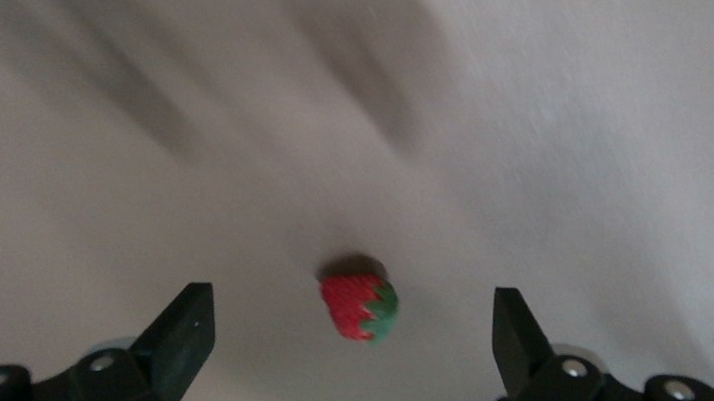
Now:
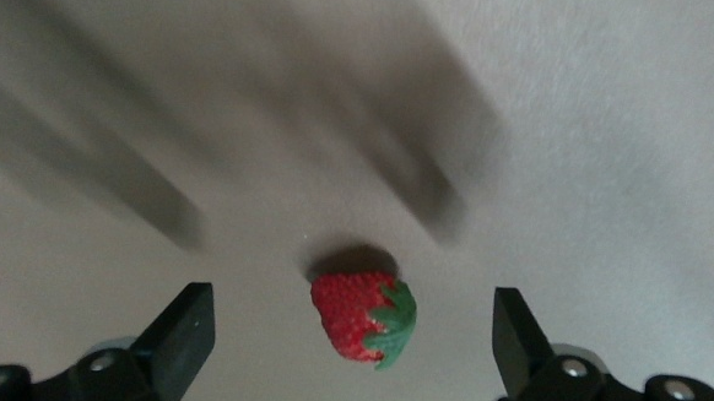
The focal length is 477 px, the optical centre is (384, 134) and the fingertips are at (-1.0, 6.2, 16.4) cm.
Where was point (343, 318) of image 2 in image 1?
[344, 308]
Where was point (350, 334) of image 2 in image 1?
[349, 319]
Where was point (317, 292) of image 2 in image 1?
[324, 289]
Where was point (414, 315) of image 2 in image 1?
[396, 307]
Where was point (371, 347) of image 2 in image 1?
[365, 329]
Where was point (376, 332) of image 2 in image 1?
[369, 319]
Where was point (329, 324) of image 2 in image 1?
[333, 312]
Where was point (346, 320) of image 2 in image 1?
[346, 310]
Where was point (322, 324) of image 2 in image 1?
[327, 311]
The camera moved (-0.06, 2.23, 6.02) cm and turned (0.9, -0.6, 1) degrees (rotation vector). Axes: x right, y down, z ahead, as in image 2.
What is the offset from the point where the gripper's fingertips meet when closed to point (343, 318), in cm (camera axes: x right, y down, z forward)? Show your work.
Same point in image 1: (344, 308)
Lens distortion: small
Without the rotation = (344, 308) rotated by (-0.9, 0.6, -1) degrees = (352, 317)
Parallax in x = 352 − 343 = 9 px, too small to triangulate
Depth ≈ 16.3 cm
Right of the camera = (x − centre x) × depth / focal length = (343 − 384) × 16.3 / 477 = -1.4 cm
Down from the camera = (y − centre y) × depth / focal length = (318 − 134) × 16.3 / 477 = 6.3 cm
From the fingertips = (right, down, depth) − fingertips = (-1.4, 6.3, 16.3) − (-1.0, 6.2, 16.4) = (-0.4, 0.1, -0.1) cm
Between the fingers? yes
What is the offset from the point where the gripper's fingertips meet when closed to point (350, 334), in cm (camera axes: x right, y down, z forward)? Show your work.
Same point in image 1: (349, 319)
Lens distortion: small
Without the rotation = (349, 319) rotated by (-0.9, 0.6, -1) degrees = (357, 328)
Parallax in x = 357 − 350 = 7 px, too small to triangulate
Depth ≈ 16.2 cm
Right of the camera = (x − centre x) × depth / focal length = (350 − 384) × 16.2 / 477 = -1.2 cm
Down from the camera = (y − centre y) × depth / focal length = (334 − 134) × 16.2 / 477 = 6.8 cm
From the fingertips = (right, down, depth) − fingertips = (-1.2, 6.8, 16.2) − (-1.0, 6.2, 16.4) = (-0.2, 0.6, -0.2) cm
Between the fingers? yes
